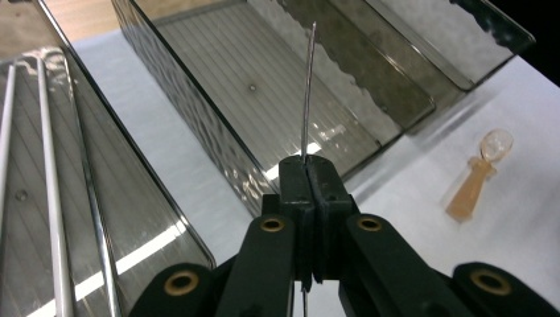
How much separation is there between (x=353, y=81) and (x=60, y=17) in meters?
0.31

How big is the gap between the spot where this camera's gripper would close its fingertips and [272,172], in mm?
136

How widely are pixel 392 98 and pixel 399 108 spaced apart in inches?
0.43

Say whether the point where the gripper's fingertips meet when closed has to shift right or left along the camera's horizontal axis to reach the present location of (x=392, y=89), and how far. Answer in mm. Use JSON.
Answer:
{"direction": "right", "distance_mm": 87}

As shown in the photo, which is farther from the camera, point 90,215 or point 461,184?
point 461,184

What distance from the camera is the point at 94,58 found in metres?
0.27

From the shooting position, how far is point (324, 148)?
0.896 ft

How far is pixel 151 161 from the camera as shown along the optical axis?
0.764ft

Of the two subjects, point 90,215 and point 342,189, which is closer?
point 342,189

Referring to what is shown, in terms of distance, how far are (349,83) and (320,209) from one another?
0.749 ft

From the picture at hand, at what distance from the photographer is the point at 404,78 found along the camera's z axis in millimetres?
231

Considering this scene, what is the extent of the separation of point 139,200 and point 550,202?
1.332ft

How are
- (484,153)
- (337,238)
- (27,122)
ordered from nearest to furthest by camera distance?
(337,238) → (27,122) → (484,153)

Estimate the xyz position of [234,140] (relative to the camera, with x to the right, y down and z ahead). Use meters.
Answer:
(-0.028, -0.011, 0.177)

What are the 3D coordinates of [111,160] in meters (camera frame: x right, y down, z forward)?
(-0.132, 0.001, 0.223)

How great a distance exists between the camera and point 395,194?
268 millimetres

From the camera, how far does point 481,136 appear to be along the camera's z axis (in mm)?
329

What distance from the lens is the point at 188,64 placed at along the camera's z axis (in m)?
0.28

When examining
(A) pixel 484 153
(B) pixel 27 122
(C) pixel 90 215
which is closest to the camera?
(C) pixel 90 215

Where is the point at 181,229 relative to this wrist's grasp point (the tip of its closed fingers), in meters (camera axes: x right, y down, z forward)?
(-0.082, 0.045, 0.099)

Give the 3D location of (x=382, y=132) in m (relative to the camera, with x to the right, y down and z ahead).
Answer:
(0.099, -0.025, 0.277)

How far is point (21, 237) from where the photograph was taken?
0.19m

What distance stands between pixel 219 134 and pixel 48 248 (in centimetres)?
13.7

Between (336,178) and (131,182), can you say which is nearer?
(336,178)

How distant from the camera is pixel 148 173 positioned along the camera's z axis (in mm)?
225

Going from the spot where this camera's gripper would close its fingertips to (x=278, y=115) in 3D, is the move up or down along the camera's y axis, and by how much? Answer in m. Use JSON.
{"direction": "up", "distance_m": 0.050}

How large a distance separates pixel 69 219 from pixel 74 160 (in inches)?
1.83
